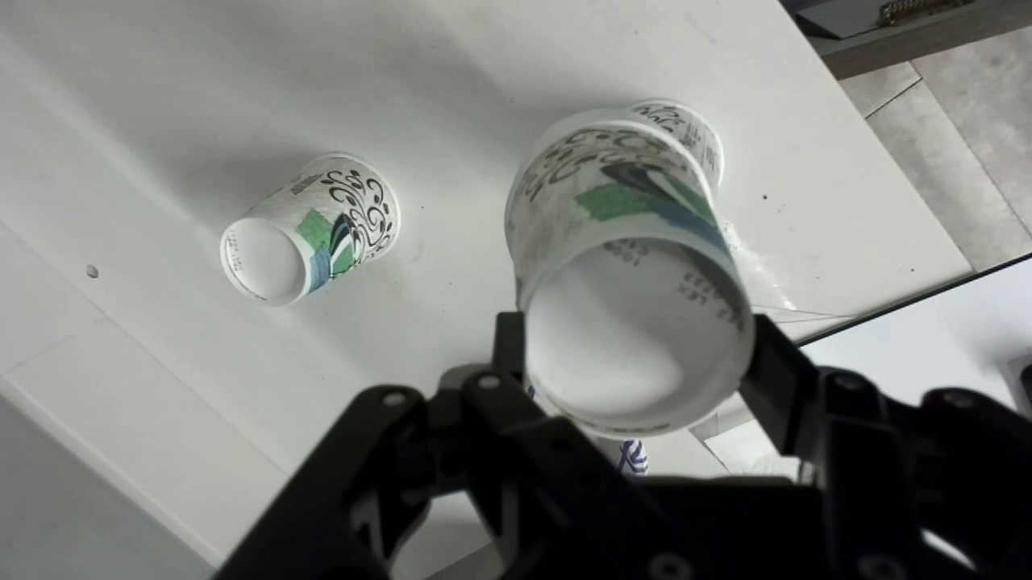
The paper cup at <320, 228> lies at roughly thirty-seven centimetres from the camera.
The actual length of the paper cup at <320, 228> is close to thirteen centimetres.
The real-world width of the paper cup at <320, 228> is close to seven centimetres.
